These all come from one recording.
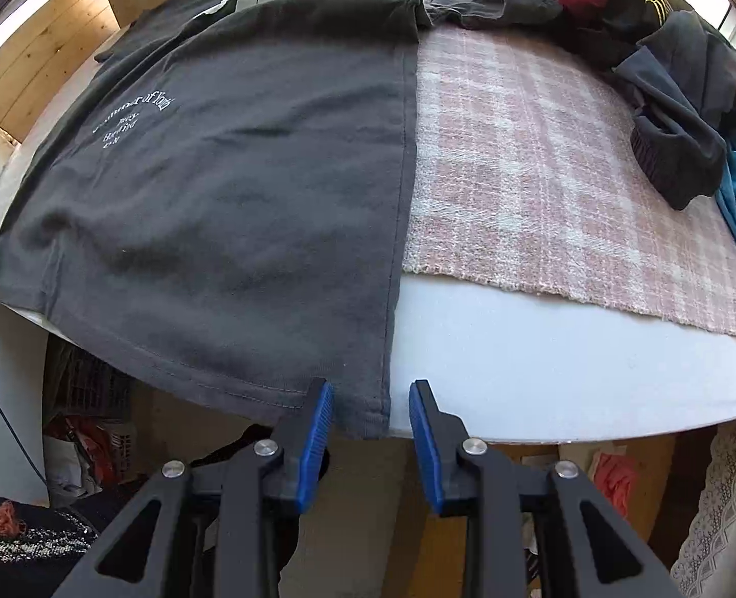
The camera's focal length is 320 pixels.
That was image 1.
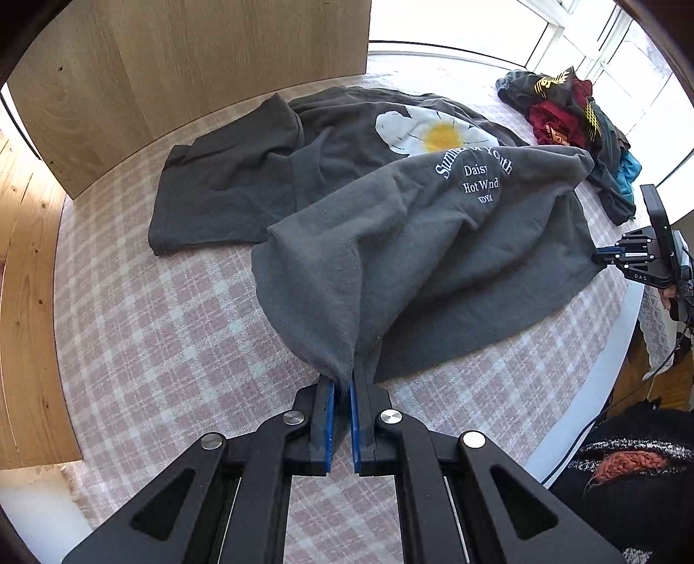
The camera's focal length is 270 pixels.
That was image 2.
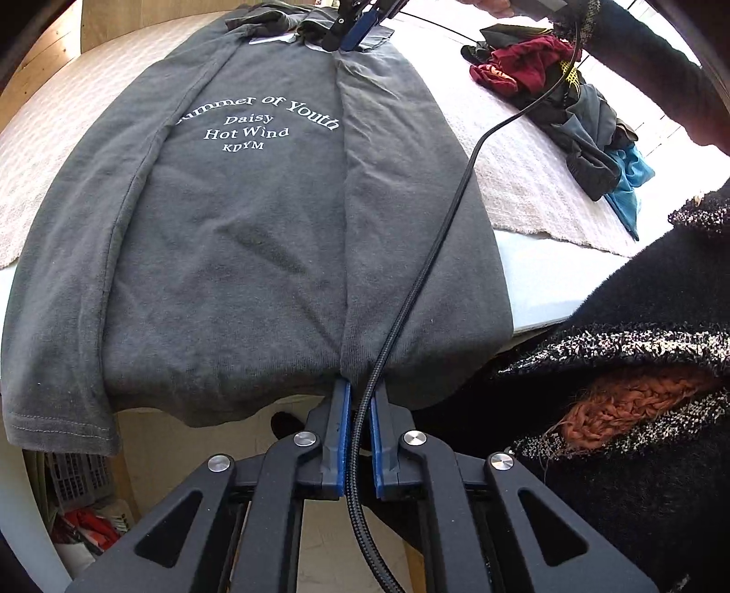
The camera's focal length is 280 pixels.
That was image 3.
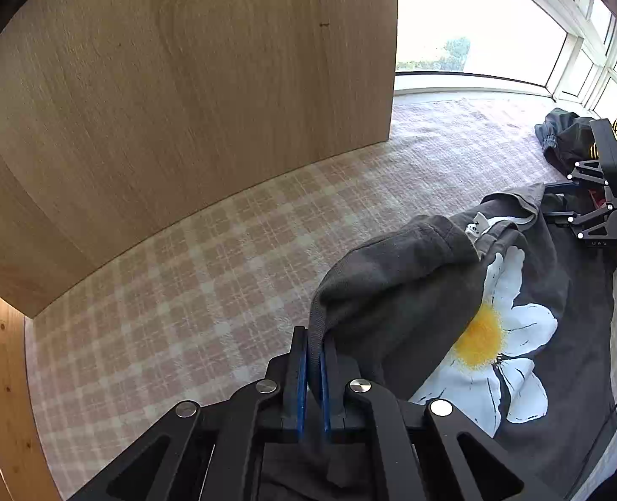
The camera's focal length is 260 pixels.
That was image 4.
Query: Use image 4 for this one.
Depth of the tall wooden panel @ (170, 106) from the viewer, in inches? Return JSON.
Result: {"value_in": 6.8}
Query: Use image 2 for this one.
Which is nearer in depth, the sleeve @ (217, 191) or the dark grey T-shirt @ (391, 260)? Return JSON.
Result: {"value": "dark grey T-shirt"}
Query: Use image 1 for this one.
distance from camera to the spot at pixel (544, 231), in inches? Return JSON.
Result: {"value_in": 5.7}
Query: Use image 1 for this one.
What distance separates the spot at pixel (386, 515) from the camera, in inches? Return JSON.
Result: {"value_in": 30.0}
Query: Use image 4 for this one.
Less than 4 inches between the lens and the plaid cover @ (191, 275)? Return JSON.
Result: {"value": false}
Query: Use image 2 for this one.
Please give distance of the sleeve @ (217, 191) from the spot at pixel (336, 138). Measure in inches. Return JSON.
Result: {"value_in": 5.9}
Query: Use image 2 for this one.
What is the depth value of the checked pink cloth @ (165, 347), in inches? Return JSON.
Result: {"value_in": 7.7}
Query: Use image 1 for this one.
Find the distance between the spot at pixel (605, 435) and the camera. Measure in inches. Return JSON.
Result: {"value_in": 4.6}
